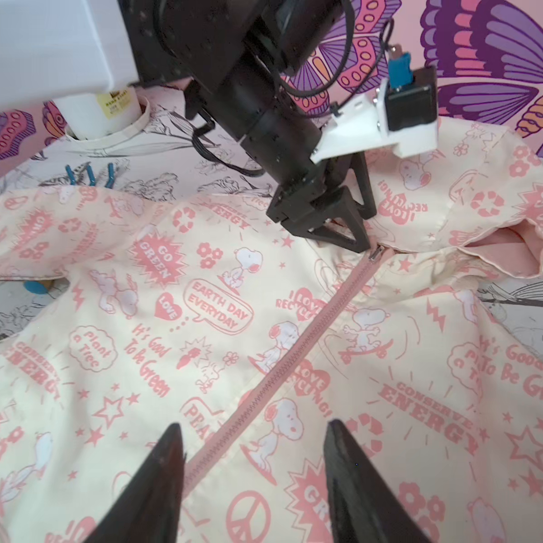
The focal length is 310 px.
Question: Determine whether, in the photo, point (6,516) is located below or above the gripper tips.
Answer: Point (6,516) appears below the gripper tips in the photo.

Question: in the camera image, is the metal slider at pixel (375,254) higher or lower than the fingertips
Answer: The metal slider at pixel (375,254) is higher in the camera image.

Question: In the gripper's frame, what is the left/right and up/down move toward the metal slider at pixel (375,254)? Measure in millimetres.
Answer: Go 122 mm to the right and 40 mm down.

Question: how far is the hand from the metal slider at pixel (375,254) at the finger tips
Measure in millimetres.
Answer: My estimate: 257 mm.

